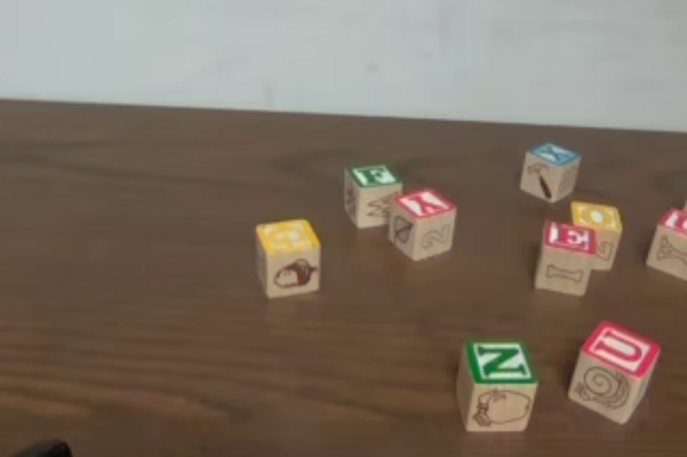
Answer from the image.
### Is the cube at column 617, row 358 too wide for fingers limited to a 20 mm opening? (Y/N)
Y

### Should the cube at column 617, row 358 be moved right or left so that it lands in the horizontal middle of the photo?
left

